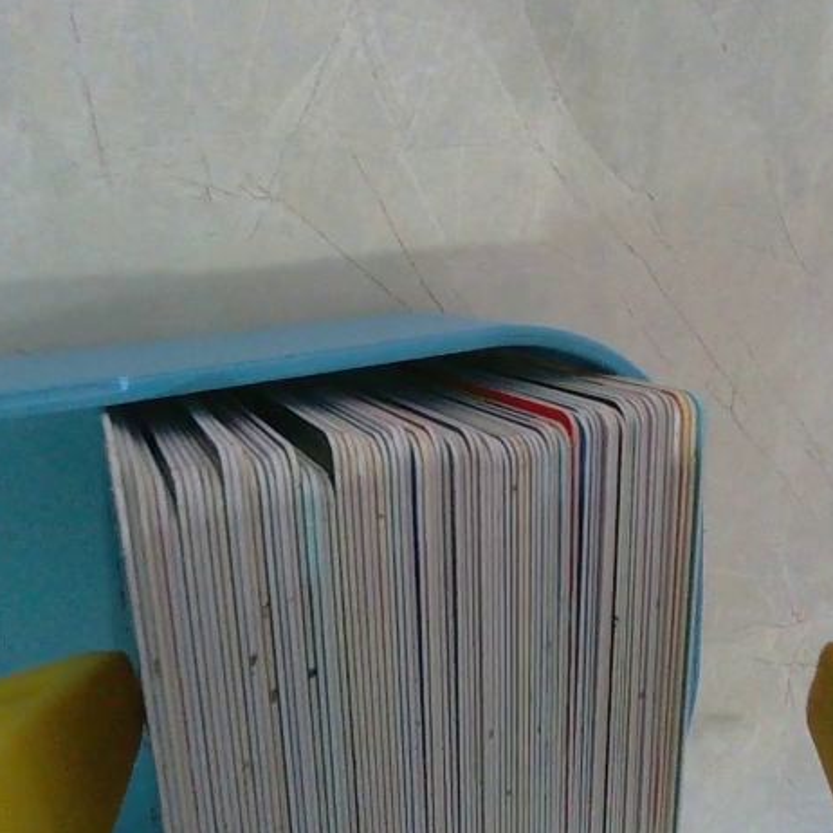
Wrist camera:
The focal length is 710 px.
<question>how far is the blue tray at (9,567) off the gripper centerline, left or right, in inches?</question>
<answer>Laterally, the blue tray at (9,567) lies away from the gripper tips by 2.9 inches left.</answer>
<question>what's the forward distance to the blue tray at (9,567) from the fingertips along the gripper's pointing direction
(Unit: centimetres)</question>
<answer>Along the tool axis, the blue tray at (9,567) sits beyond the tool tip by 2.2 centimetres.</answer>
